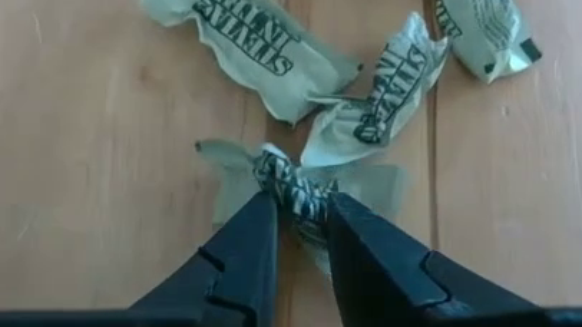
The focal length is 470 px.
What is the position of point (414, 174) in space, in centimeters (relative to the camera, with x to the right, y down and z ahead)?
(3.2, 0.3, 12.3)

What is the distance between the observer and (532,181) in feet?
0.414

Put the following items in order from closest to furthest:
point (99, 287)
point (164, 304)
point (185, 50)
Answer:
point (164, 304), point (99, 287), point (185, 50)

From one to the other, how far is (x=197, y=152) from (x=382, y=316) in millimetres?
64

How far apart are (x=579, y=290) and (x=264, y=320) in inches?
3.42

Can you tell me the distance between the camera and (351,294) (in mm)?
90

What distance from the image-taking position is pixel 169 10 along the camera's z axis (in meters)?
0.123

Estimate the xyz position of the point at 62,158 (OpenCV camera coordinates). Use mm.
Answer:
(-58, -1, 115)

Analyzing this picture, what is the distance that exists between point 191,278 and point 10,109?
0.276 ft

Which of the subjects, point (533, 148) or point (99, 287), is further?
point (533, 148)

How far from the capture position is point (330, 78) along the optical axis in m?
0.124

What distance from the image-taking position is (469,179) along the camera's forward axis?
12.4 cm

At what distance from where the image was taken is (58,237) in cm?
10.9

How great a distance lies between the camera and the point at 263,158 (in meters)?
0.109

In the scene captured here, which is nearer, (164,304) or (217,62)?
(164,304)

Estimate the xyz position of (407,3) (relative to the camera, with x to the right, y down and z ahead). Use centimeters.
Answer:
(3.5, -4.8, 14.0)

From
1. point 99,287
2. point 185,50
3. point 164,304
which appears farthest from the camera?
point 185,50

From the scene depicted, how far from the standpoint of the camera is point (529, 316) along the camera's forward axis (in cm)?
4.3

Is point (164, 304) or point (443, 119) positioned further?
point (443, 119)

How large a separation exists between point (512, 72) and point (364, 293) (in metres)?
0.085

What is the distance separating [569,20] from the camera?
14.3cm

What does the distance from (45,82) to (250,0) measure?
0.059 metres
